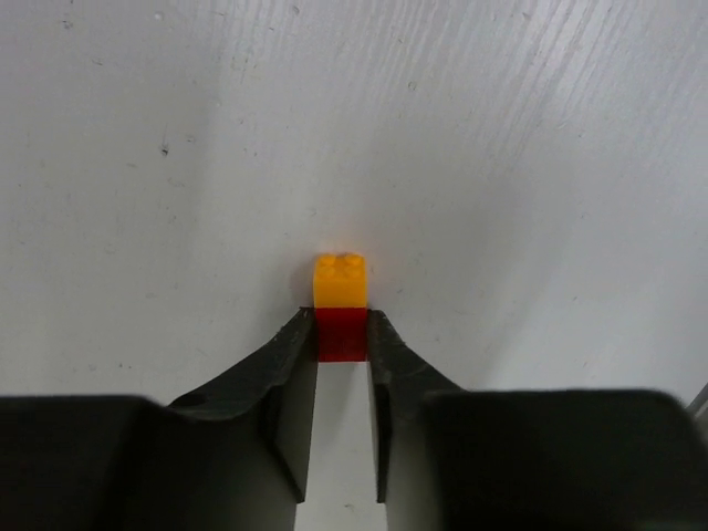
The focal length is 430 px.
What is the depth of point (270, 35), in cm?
11.5
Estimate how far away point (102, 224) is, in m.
0.135
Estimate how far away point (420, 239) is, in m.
0.140
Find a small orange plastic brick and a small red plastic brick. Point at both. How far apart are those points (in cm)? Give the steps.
Small orange plastic brick: at (340, 276), depth ≈ 13.6 cm
Small red plastic brick: at (340, 325), depth ≈ 14.1 cm
Offset in the image plane ≈ 1.6 cm
Depth offset = 14.1 - 13.6 = 0.5 cm
Total distance = √(offset in the image plane² + depth offset²) = √(1.6² + 0.5²) = 1.7 cm
